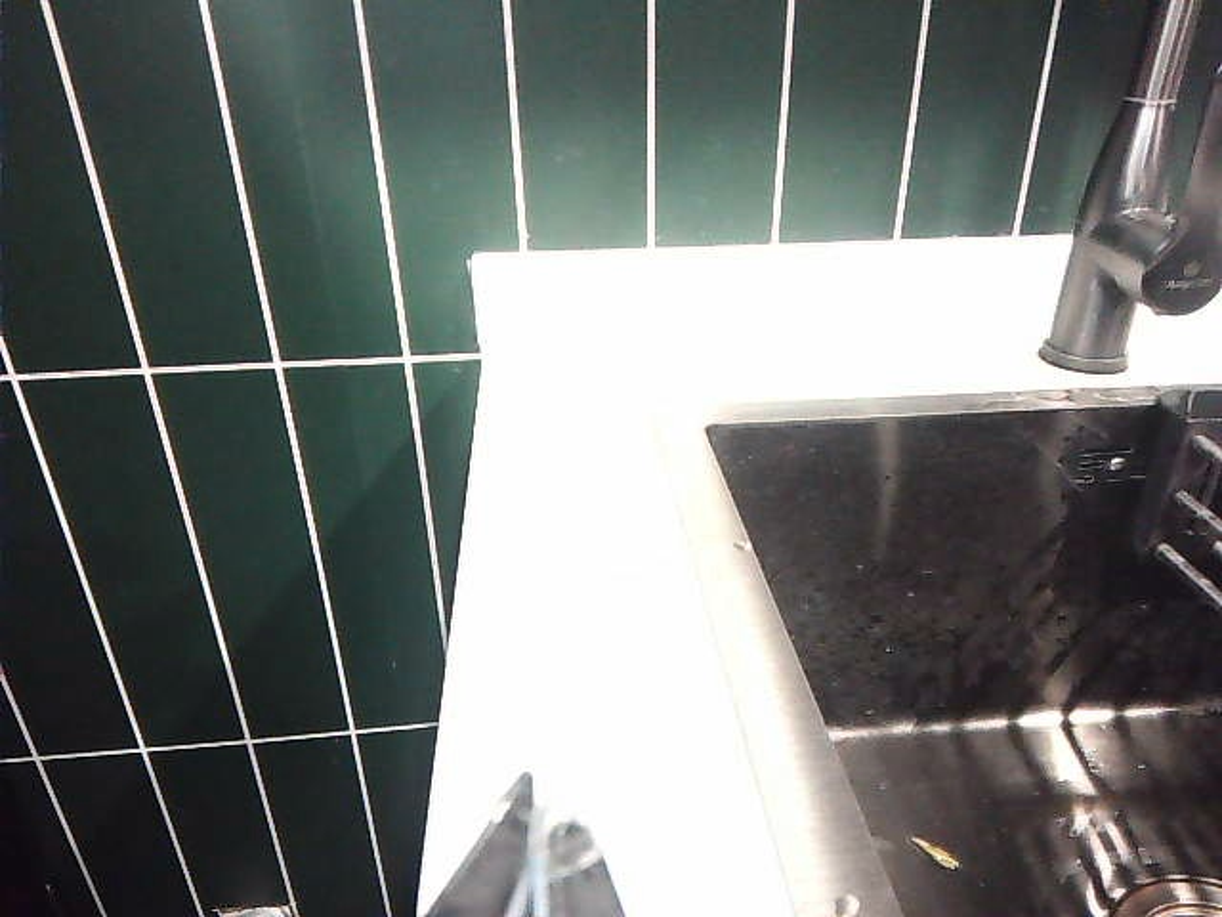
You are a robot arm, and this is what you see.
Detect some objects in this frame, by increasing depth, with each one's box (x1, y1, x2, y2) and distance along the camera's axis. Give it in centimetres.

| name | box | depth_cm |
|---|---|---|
| black faucet | [1041, 0, 1222, 373] | 43.2 |
| metal rack | [1136, 390, 1222, 613] | 43.9 |
| black kitchen sink | [708, 397, 1222, 917] | 51.8 |

